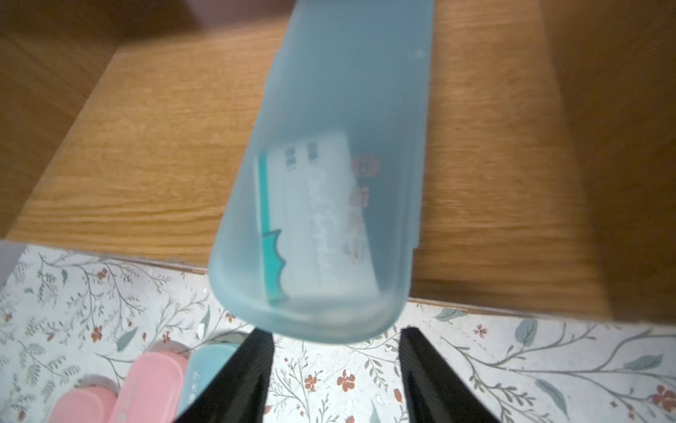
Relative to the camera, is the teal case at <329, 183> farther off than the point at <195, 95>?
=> no
